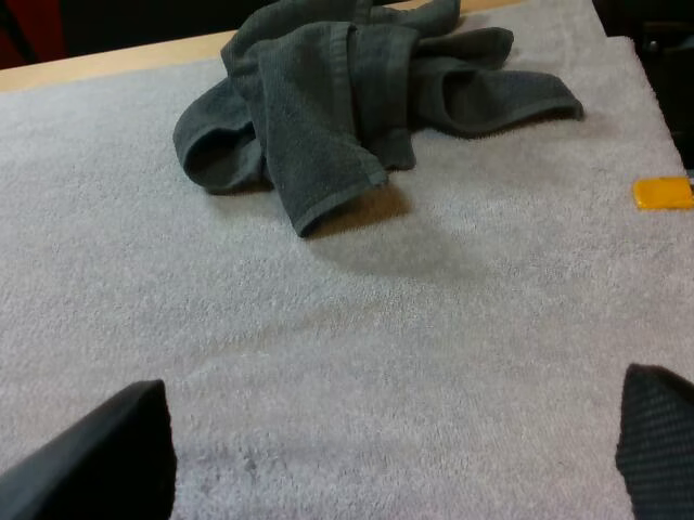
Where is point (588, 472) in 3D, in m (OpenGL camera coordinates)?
(0.114, -0.099, -0.324)

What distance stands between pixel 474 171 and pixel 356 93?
0.109 m

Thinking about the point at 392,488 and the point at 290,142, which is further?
the point at 290,142

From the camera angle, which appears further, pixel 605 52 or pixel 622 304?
pixel 605 52

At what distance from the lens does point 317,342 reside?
0.413m

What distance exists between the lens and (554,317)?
39.0 cm

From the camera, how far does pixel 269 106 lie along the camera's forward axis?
491 millimetres

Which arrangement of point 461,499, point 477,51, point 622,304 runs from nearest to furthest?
point 461,499, point 622,304, point 477,51

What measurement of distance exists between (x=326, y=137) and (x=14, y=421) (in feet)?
0.906

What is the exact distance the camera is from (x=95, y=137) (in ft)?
2.109

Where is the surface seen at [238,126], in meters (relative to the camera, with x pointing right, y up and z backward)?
(-0.095, 0.118, -0.540)

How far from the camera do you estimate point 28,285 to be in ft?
1.671

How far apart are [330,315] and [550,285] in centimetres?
13.9

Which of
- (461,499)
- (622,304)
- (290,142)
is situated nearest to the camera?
(461,499)

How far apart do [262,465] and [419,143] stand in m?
0.286

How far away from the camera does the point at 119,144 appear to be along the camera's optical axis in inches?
24.59

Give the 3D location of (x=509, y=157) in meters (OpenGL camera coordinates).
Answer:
(0.116, 0.085, -0.498)

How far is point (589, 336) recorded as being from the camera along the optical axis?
37.7cm

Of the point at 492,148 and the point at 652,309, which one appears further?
the point at 492,148

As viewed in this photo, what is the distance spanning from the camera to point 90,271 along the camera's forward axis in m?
0.507

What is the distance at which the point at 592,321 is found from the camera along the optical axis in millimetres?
384

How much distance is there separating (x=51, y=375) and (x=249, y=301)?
0.138 m

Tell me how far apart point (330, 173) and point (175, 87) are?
305 mm
